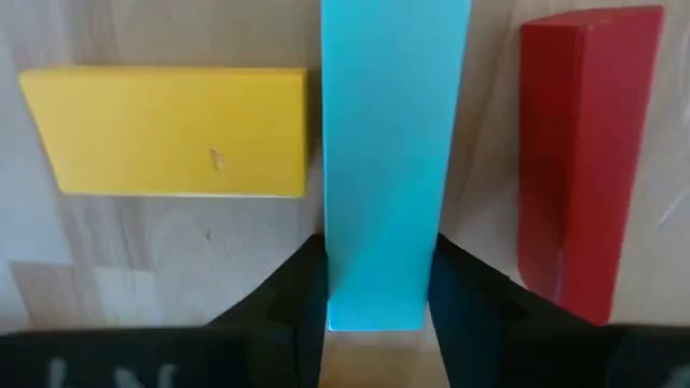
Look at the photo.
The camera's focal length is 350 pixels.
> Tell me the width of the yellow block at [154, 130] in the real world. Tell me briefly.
Best guess: 2.9 cm.
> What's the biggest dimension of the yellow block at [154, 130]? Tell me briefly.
Around 5.8 cm, longest side.
